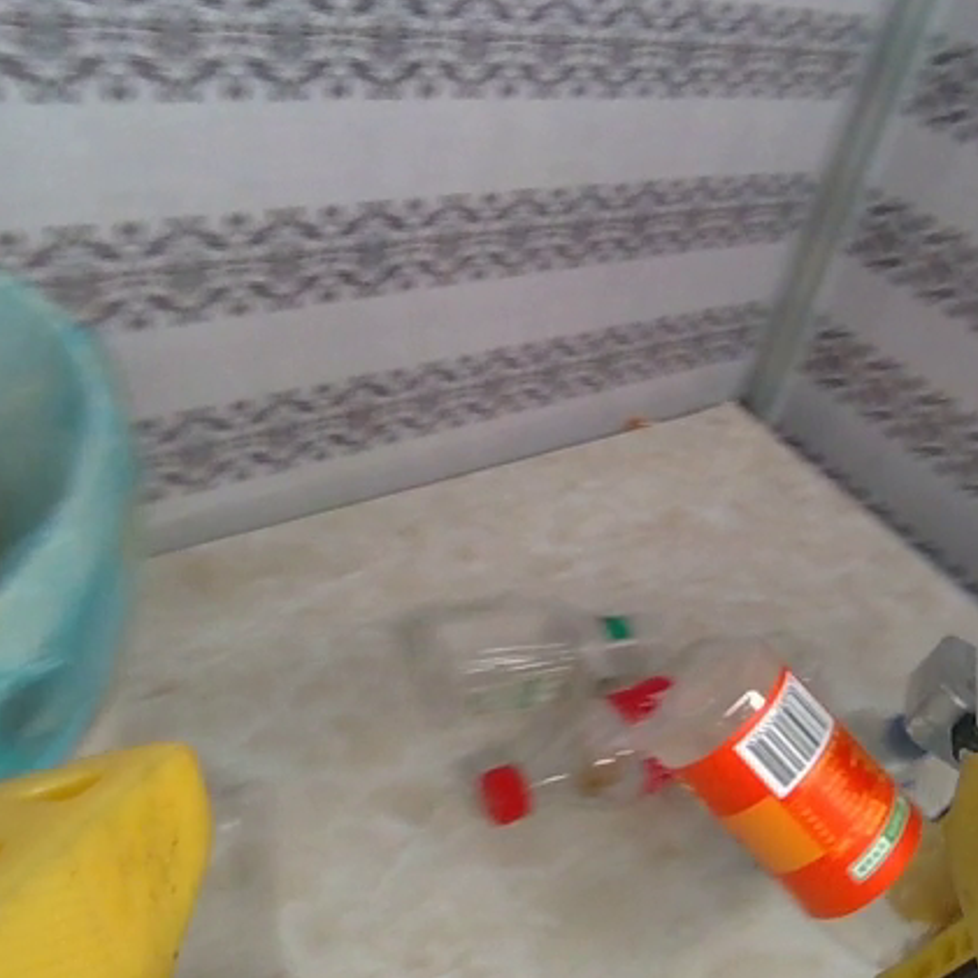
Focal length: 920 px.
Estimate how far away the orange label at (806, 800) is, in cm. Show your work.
Actual size ≈ 7.5 cm
Endpoints: (740, 730), (889, 886)
Size in the image = √((889 − 740)² + (886 − 730)²) = 216 px
Distance = focal length × actual size / size in the image = 920 × 7.5 / 216 = 31.9 cm
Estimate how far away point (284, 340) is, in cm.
60.4
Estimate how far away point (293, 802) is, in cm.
50.6
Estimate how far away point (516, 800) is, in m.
0.485
